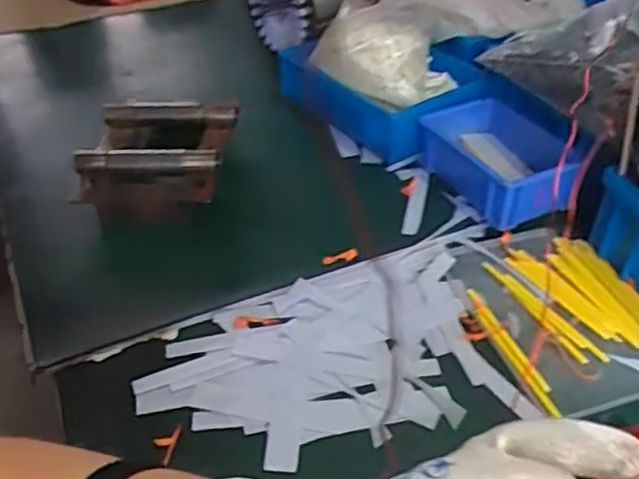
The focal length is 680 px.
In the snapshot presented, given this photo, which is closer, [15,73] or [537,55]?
[537,55]

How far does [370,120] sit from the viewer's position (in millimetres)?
715

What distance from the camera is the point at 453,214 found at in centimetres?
63.8

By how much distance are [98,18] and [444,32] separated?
0.58 meters

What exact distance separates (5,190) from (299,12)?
400mm

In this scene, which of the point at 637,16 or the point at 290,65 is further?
the point at 290,65

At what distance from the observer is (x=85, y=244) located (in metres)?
0.63

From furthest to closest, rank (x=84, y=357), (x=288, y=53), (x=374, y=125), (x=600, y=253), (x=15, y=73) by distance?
(x=15, y=73)
(x=288, y=53)
(x=374, y=125)
(x=600, y=253)
(x=84, y=357)

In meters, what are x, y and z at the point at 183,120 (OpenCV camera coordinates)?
(-0.143, -0.124, 0.710)

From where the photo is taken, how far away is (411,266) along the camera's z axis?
58.7 centimetres

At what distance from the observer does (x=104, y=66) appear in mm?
901

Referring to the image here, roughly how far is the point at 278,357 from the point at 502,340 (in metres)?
0.17

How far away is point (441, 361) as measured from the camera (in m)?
0.52

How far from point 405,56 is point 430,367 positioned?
360 millimetres

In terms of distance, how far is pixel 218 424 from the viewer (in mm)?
473

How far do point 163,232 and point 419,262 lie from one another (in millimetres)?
239

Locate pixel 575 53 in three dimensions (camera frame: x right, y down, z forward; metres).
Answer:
(0.224, -0.163, 0.592)

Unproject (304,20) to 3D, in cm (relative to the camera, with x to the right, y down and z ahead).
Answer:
(-1.8, -26.7, 82.7)

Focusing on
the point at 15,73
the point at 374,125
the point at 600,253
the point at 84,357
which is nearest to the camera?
the point at 84,357

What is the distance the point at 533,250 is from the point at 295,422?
278 millimetres

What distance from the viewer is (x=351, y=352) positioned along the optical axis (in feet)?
1.70

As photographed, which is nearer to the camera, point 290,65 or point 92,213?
point 92,213

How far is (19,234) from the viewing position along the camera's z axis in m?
0.65
